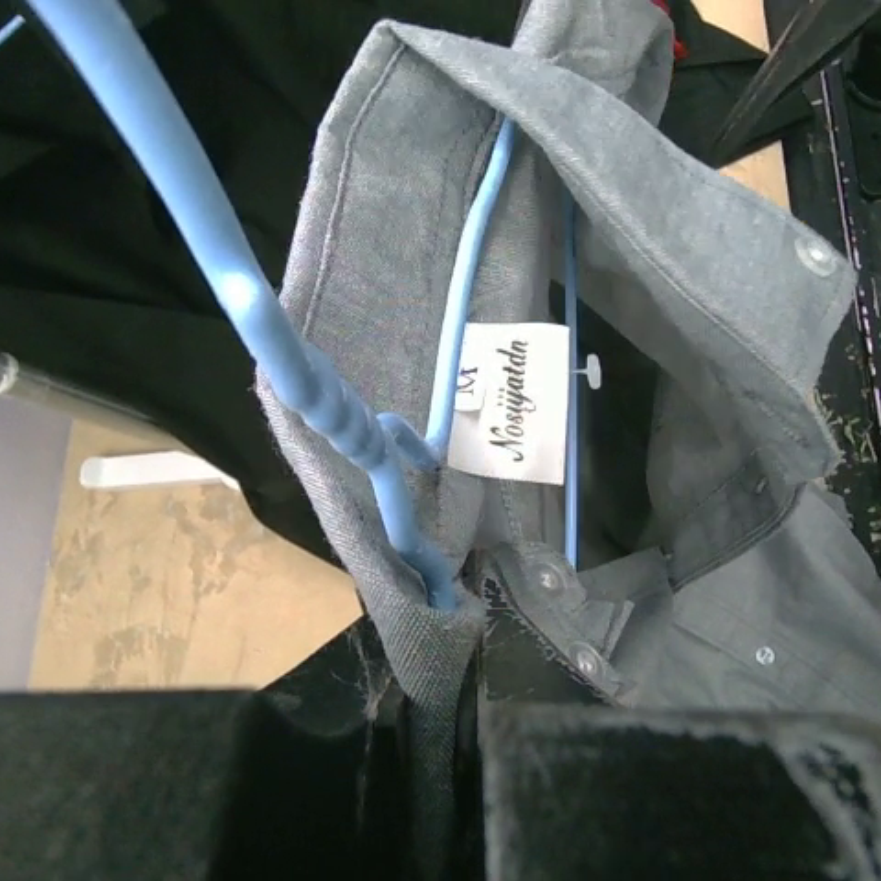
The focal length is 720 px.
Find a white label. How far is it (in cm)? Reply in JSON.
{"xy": [511, 439], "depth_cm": 13.5}
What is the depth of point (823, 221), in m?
0.546
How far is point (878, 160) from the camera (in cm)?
53.4
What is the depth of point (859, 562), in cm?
44.8
